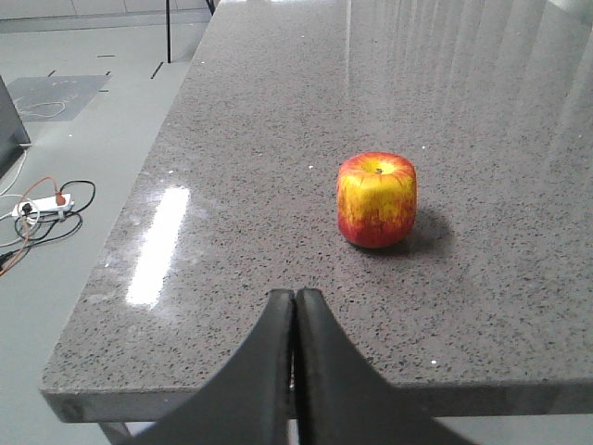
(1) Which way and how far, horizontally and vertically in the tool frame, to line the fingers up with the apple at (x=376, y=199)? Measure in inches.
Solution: Right 2.5 in / down 1.8 in.
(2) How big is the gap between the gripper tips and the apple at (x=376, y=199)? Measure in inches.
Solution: Roughly 9.1 in.
